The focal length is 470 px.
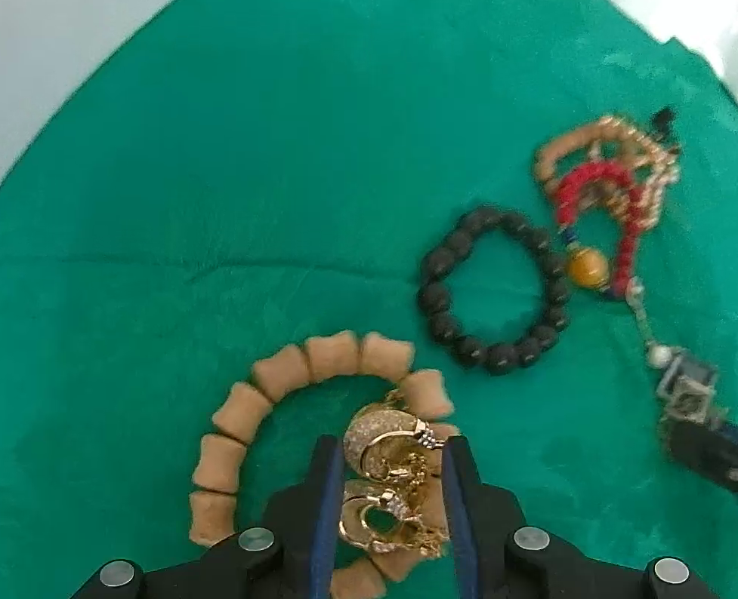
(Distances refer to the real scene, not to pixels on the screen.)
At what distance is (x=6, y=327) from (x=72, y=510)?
0.070 metres

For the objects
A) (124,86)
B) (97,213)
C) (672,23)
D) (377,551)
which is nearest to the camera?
(377,551)

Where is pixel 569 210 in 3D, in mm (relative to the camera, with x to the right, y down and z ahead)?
(96, -44, 208)

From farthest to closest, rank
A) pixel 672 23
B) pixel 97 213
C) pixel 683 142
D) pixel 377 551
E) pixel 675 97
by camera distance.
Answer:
pixel 672 23 → pixel 675 97 → pixel 683 142 → pixel 97 213 → pixel 377 551

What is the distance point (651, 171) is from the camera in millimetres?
261

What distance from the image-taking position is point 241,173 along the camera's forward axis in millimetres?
180

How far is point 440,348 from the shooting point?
173mm

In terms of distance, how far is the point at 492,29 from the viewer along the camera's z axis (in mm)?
278

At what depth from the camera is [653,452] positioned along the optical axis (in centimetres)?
18.1

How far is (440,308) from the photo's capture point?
17.3cm

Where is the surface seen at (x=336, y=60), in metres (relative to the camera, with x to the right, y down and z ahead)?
(-0.018, -0.125, 0.221)

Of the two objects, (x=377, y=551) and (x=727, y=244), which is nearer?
(x=377, y=551)

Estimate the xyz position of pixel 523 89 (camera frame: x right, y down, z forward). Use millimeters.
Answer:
(93, -131, 256)

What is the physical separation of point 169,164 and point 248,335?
81 millimetres

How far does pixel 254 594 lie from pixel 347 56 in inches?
9.45

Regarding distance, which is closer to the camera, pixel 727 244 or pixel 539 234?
pixel 539 234

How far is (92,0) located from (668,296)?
327 mm

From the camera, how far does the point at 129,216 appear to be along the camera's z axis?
160 mm

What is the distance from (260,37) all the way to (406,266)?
0.492 ft

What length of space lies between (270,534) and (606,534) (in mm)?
155

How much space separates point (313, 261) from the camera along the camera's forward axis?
173 mm

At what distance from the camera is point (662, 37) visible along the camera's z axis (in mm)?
382

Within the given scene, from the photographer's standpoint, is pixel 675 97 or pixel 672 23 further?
pixel 672 23
